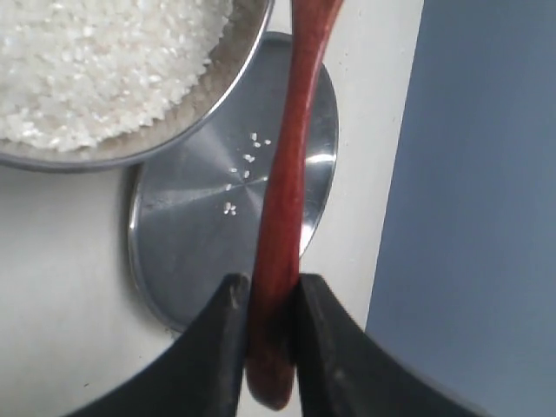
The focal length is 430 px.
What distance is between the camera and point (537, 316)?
49.7 cm

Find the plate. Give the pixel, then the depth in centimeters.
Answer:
[182, 226], 25.1 centimeters

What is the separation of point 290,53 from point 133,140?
0.158 metres

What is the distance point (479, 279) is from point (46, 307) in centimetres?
48.1

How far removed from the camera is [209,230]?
0.273 metres

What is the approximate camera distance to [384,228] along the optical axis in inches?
22.78

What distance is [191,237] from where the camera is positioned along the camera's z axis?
0.261 m

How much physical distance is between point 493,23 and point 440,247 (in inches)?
10.34

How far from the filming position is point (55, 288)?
0.200 meters

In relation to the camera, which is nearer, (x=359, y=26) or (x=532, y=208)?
(x=359, y=26)

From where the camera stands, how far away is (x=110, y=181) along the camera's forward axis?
8.05 inches

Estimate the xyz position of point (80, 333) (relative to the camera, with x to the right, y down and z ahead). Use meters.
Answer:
(-0.100, 0.073, 0.221)

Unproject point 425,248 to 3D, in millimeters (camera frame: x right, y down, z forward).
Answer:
(191, 75, 553)

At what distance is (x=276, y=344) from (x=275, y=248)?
2.3 cm

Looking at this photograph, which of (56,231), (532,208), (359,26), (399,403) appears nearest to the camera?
(399,403)

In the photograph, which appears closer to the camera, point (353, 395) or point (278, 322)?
point (353, 395)

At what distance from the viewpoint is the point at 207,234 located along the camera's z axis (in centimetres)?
27.2

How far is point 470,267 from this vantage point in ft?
1.720
